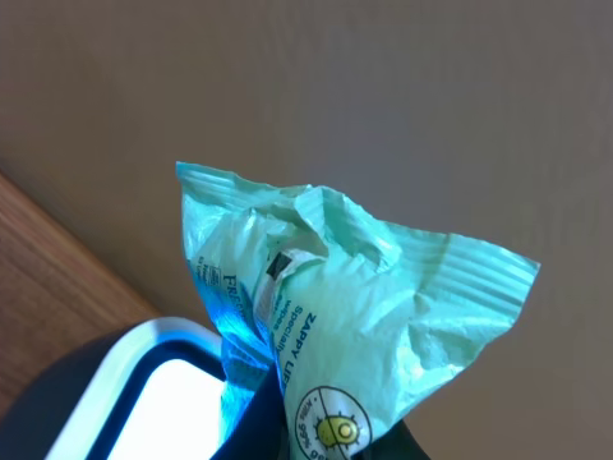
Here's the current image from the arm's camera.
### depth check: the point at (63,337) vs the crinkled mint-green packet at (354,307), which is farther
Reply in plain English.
The point at (63,337) is further away.

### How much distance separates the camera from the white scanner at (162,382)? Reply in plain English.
Roughly 13.0 centimeters.

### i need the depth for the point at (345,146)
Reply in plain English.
It's 17.0 centimeters away.

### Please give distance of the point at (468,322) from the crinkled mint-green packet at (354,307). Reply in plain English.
Somewhere around 2.1 centimeters.

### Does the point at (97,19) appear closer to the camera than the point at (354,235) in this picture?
No

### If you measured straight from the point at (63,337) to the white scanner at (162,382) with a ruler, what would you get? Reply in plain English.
I'd say 9.4 centimeters.

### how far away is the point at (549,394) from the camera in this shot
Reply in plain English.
Looks like 24.2 centimeters.

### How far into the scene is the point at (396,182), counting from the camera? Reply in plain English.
About 17.5 centimeters.

